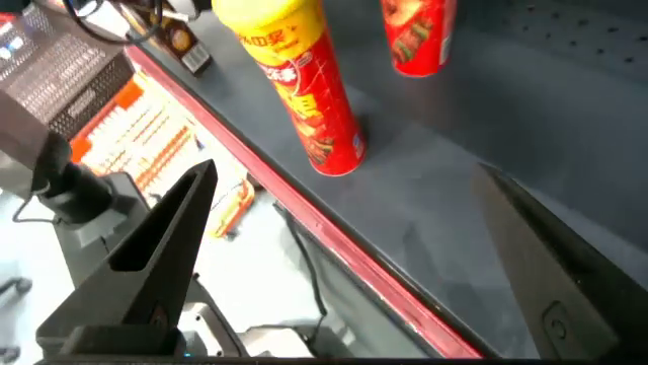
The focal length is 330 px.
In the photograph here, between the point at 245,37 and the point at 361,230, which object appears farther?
the point at 361,230

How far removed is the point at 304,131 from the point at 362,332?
1.05 metres

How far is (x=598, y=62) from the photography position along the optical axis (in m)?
0.35

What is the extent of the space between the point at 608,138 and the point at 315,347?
44.87 inches

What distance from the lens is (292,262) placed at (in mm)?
1388

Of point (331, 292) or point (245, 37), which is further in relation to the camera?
point (331, 292)

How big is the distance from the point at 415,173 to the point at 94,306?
32.3 cm

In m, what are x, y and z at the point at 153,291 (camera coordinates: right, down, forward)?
(-0.039, 0.026, 0.077)

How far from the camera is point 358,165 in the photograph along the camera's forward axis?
378 mm

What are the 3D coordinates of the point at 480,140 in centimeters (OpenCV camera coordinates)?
(16.7, -4.4, 34.9)

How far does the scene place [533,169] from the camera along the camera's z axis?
31.9 centimetres

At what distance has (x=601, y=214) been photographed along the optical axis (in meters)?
0.28

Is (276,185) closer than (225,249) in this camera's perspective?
Yes

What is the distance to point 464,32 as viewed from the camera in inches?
16.68

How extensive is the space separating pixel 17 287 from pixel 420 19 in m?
2.23

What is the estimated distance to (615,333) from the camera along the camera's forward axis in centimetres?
6.3

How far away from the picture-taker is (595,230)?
279 millimetres

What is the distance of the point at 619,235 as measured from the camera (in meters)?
0.27

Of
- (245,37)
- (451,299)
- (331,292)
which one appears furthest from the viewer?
(331,292)

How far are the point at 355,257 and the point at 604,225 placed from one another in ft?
0.72

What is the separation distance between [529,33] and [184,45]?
1.536 feet

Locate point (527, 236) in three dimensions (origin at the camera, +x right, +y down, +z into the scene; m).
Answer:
(0.056, 0.015, 0.091)

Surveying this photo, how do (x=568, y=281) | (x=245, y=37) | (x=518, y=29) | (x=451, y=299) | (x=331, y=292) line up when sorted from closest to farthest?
(x=568, y=281)
(x=245, y=37)
(x=451, y=299)
(x=518, y=29)
(x=331, y=292)
